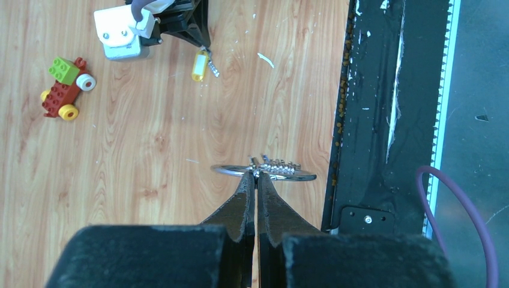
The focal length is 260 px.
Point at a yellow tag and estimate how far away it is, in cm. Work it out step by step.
Location: (202, 56)
Endpoints: (197, 81), (203, 50)
Span in the image = √((203 - 197)² + (81 - 50)²) = 32 px
Actual span ≈ 4.8 cm
Depth = focal length · actual span / span in the image = 260 · 4.8 / 32 = 39.0 cm
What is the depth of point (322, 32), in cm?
37.3
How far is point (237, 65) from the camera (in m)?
0.401
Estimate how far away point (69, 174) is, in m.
0.471
